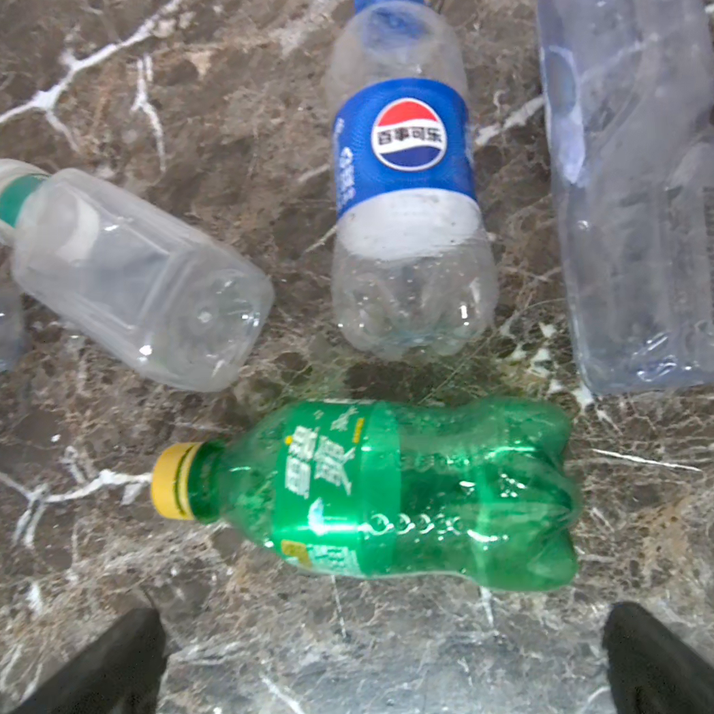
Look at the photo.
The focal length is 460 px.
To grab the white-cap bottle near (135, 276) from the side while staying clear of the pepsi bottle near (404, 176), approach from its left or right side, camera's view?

left

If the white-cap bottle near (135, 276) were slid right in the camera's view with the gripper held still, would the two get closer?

yes

